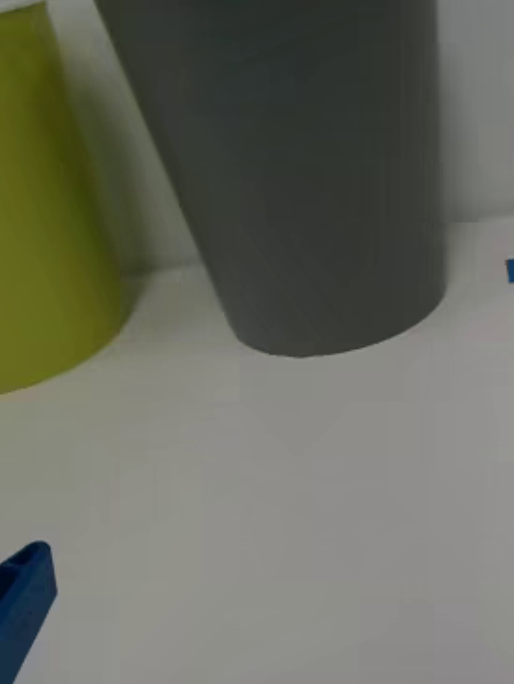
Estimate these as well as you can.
Q1. The spot at pixel (490, 660) or the gray bin at pixel (311, 156): which one is nearer the camera?
A1. the spot at pixel (490, 660)

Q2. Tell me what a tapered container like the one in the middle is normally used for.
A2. Holding things

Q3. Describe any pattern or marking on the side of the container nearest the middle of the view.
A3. Its side looks plain, with no clear pattern or marking.

Q4. Okay, the spot at pixel (262, 679) versus the spot at pixel (438, 443): which one's closer to the camera?
A4. the spot at pixel (262, 679)

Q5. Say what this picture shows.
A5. A dark gray tapered container and a yellow-green one stand on a pale surface against a light wall, with a blue piece poking in at the lower left and a bit of blue at the right edge.

Q6. Are the camera and the spot at pixel (64, 455) separated by more than 0.91m? True or false?
A6. false

